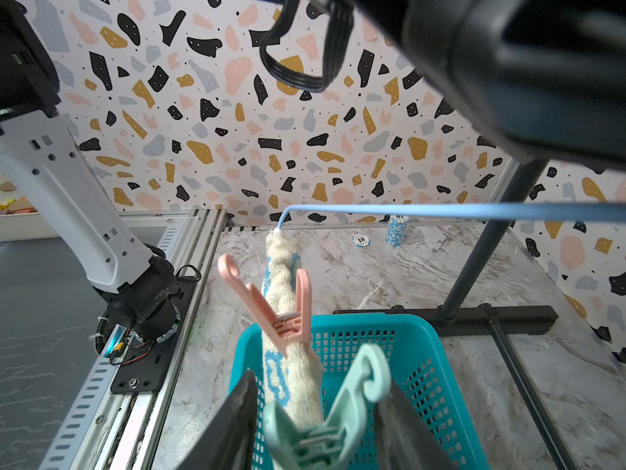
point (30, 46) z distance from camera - 22.7 centimetres
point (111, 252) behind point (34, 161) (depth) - 7.1 centimetres
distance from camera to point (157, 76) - 50.8 centimetres
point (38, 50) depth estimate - 23.3 centimetres
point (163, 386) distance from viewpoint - 39.8 centimetres
